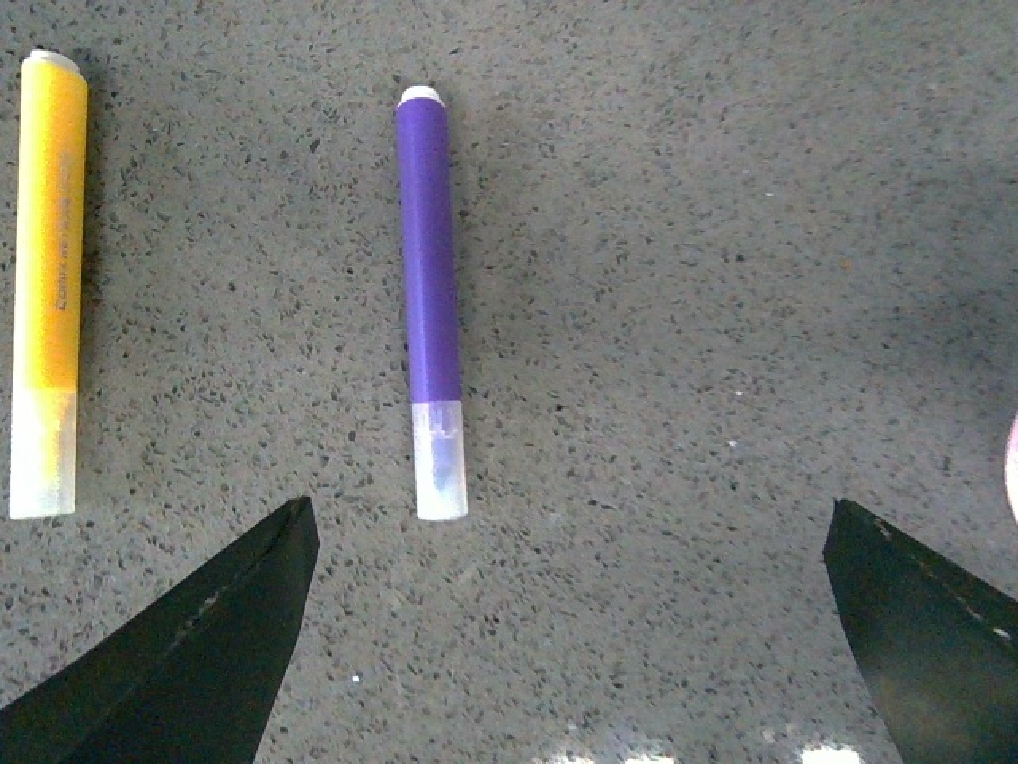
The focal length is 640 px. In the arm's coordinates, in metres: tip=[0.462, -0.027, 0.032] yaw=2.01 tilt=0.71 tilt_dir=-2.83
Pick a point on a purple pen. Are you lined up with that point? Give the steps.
Purple pen: pixel (431, 287)
Spot straight below the gripper: (497, 515)
Error right in the image ≈ -0.024 m
Error up in the image ≈ 0.067 m
Image right, in the arm's axes = (cos(yaw), sin(yaw)) = (cos(2.01), sin(2.01)) = (-0.425, 0.905)
Image up, in the arm's axes = (-sin(yaw), cos(yaw)) = (-0.905, -0.425)
Move = error right × image right + error up × image up = -0.024 × (-0.425, 0.905) + 0.067 × (-0.905, -0.425) = (-0.050, -0.050) m
New position = tip + move = (0.462, -0.027) + (-0.050, -0.050) = (0.412, -0.077) m
Distance to move = √((-0.050)² + (-0.050)²) = 0.071 m
Lined up (within 0.02 m)? 0.071 ≥ 0.02, so no
